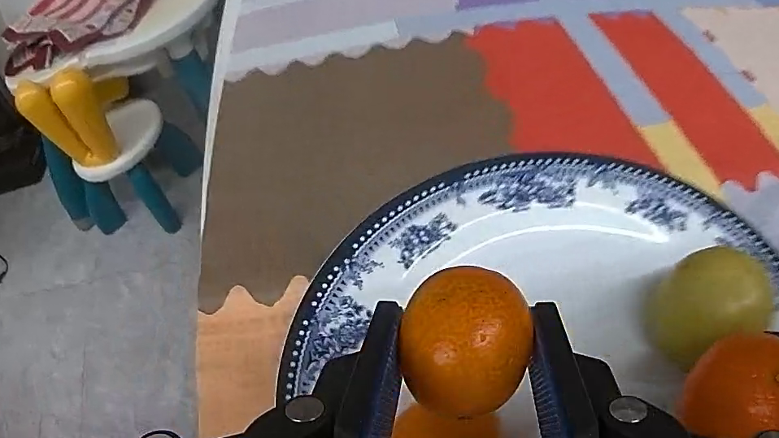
1. Where is the blue-and-white plate at x=581, y=233 relative to the yellow-green fruit at x=716, y=292 in the image, left or right?
(A) right
(B) left
B
2. The small orange fruit at x=468, y=328 is the target. Which way does the yellow-green fruit at x=716, y=292 have to move in the image to reach it, right or left?
(A) left
(B) right
A
3. Can you tell me if the small orange fruit at x=468, y=328 is too wide for a gripper that opens to 0.5 inches?
(A) Yes
(B) No
A
